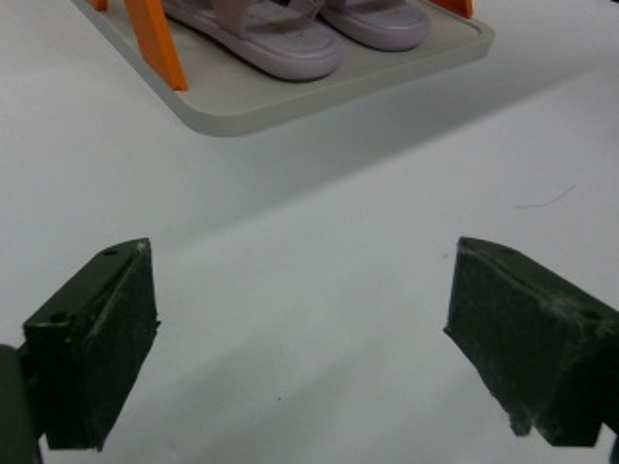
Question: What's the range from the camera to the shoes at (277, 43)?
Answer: About 8.8 in from the camera.

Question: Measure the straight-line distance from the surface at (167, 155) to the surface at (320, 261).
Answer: Close to 3.4 in.

